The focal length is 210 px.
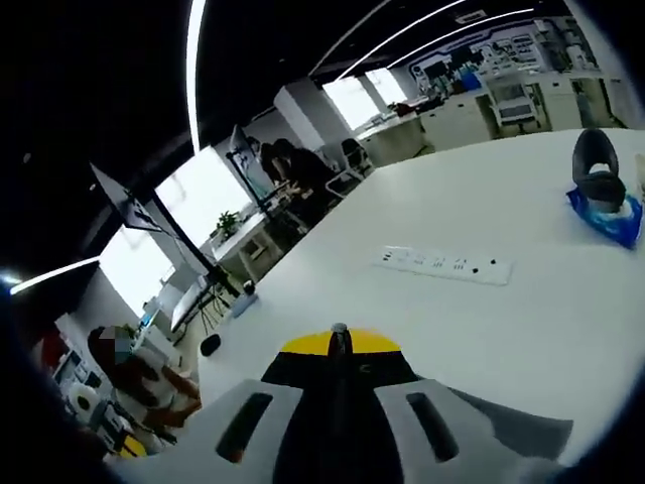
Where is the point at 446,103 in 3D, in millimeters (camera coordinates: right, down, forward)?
(1287, -1510, 1855)

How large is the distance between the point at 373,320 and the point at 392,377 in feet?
0.929

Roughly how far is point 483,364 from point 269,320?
1.600 ft

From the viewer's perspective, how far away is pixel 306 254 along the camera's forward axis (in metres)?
0.714

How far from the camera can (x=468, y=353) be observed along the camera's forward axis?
0.615ft

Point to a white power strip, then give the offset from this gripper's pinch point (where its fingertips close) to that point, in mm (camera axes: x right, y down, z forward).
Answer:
[443, 264], offset (174, -5, 200)

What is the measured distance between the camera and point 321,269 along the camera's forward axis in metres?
0.570

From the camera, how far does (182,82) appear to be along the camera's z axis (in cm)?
166.0

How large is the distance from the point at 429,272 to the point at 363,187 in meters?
0.682

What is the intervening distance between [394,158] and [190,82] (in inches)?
119.24

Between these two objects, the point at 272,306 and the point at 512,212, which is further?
the point at 272,306

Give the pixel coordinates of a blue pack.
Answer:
(603, 192)

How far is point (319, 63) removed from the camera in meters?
3.399

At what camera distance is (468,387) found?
0.152 m

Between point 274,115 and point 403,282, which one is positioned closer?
point 403,282

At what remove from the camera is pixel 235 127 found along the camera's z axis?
155.6cm

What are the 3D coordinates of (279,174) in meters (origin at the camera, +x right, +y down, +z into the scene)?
(-0.578, -0.629, 2.128)

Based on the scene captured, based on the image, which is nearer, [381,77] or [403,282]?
[403,282]

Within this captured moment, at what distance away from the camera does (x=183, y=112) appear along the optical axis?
7.559 ft
